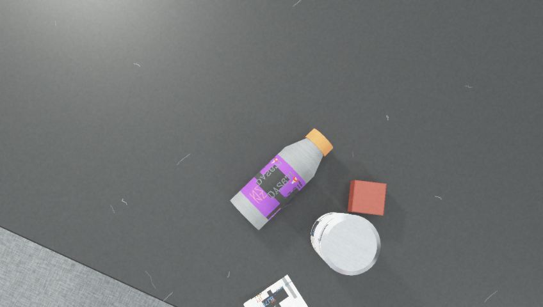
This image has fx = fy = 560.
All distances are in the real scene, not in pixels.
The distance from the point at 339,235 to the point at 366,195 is 11 centimeters.
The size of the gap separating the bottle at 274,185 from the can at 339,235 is 4 centimeters.
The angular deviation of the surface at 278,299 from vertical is 82°.
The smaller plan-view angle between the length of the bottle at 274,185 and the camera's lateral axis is 44°.
